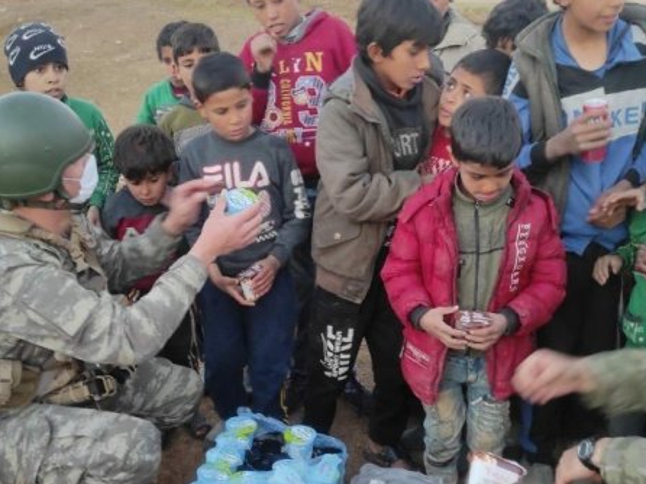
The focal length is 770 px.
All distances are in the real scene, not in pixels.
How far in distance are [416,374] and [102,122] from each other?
261cm

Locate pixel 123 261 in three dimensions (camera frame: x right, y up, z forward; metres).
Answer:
(-0.98, -0.10, 3.74)

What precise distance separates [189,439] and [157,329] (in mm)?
1630

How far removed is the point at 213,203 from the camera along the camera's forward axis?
12.8 feet

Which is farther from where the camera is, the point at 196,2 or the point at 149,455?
the point at 196,2

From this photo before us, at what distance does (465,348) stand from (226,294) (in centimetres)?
126

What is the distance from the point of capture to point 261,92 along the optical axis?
4553 millimetres

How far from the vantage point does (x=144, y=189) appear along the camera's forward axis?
13.2ft

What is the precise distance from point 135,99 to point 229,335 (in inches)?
448

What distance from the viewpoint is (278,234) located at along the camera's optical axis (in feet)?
12.9

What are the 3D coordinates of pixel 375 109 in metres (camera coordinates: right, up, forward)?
(0.24, 0.61, 3.61)

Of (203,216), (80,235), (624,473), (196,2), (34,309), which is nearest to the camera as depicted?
(624,473)

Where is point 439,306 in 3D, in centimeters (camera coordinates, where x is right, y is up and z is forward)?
(51, -29, 342)

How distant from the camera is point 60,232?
10.5 ft

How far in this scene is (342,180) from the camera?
3579 millimetres

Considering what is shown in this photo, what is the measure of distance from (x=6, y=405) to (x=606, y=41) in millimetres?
3169

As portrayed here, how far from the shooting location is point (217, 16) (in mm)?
22224

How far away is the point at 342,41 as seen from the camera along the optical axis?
4577 millimetres

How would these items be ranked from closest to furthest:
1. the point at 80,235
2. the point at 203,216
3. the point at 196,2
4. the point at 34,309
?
the point at 34,309
the point at 80,235
the point at 203,216
the point at 196,2

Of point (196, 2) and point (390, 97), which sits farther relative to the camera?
point (196, 2)

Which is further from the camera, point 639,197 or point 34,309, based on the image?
point 639,197

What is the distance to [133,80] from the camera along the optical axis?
15691 mm

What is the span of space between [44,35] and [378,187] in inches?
92.6
